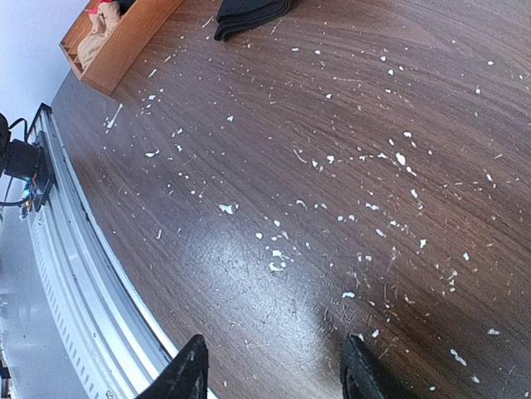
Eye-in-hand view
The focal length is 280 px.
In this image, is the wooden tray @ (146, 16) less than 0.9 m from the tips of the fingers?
yes
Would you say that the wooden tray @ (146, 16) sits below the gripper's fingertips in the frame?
no
